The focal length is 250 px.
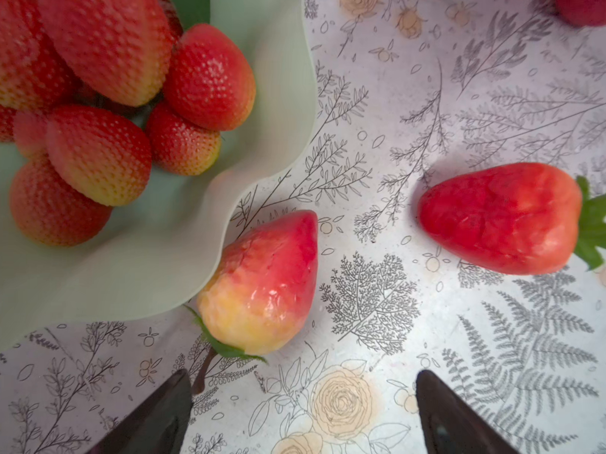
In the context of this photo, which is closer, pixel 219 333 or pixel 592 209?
pixel 219 333

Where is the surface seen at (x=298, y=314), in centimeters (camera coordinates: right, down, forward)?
(-0.2, 3.6, 10.8)

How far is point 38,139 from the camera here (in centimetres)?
11.7

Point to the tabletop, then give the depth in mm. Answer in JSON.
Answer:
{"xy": [386, 117], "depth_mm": 172}

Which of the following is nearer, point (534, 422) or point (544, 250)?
point (544, 250)

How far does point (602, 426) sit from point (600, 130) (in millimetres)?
183

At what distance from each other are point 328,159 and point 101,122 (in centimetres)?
11.6

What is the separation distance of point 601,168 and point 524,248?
118 millimetres

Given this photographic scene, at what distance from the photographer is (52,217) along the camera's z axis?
0.12 m

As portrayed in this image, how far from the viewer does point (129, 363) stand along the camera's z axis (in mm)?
149

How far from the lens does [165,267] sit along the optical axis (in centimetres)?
11.7

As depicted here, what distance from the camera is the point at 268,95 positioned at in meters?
0.12

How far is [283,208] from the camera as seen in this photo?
16.2cm

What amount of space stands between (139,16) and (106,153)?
0.05 meters

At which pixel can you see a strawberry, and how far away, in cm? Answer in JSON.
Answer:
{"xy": [264, 283], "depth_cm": 10.1}

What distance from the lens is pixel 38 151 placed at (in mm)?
119

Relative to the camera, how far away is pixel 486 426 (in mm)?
65

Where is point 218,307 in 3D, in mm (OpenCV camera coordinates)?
(-33, 30, 99)

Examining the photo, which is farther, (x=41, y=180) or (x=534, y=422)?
(x=534, y=422)
